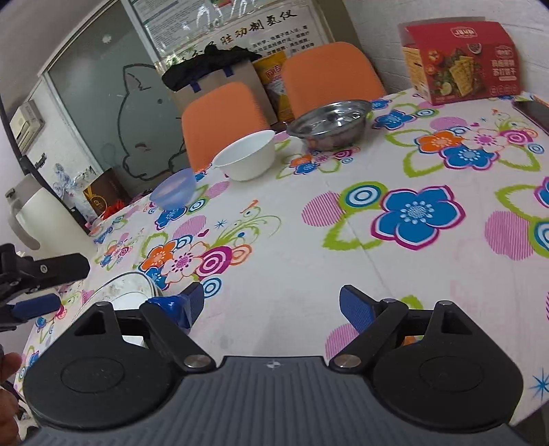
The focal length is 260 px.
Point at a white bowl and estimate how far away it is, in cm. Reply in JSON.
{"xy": [250, 155], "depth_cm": 37.3}
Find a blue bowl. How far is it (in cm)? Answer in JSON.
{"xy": [174, 192], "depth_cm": 42.4}
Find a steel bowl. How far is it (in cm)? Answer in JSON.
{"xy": [343, 132], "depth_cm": 34.6}
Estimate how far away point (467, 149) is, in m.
0.245
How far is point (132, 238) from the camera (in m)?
0.457
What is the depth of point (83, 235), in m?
0.478
